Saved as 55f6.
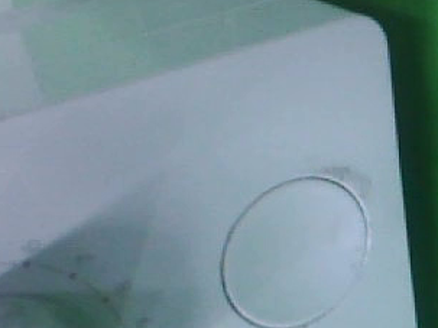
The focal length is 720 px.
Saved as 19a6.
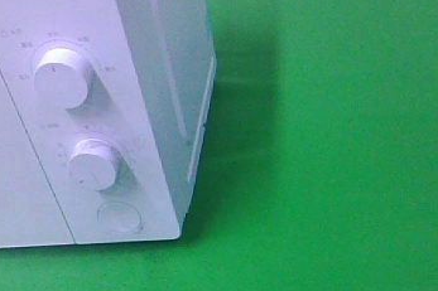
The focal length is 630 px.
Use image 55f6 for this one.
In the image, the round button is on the right.
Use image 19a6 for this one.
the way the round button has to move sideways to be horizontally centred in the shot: right.
